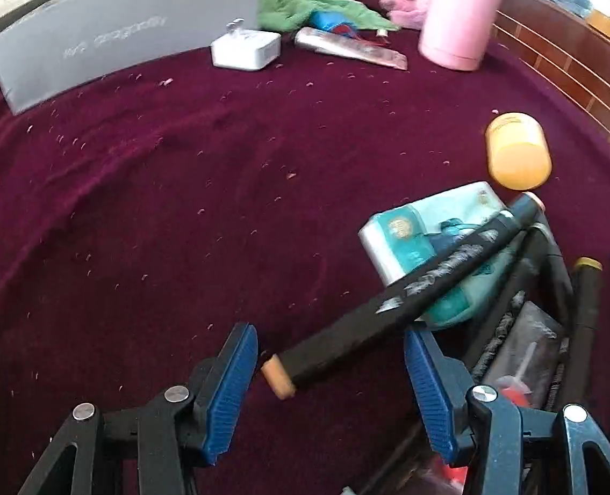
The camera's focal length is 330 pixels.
estimated 3D distance, the surface at (x=395, y=443) to the surface at (x=472, y=421): 4.5 centimeters
nearer of the surface at (x=125, y=350) and the surface at (x=472, y=421): the surface at (x=472, y=421)
closer: the surface at (x=63, y=120) or the surface at (x=395, y=443): the surface at (x=395, y=443)
camera-to-surface at (x=266, y=246) distance: 14.6 centimeters
dist the surface at (x=371, y=27) to the surface at (x=63, y=120): 32.7 centimeters
the surface at (x=371, y=27) range from camera: 30.5 centimeters
estimated 3D distance, the surface at (x=125, y=350) to the surface at (x=126, y=262): 4.3 centimeters
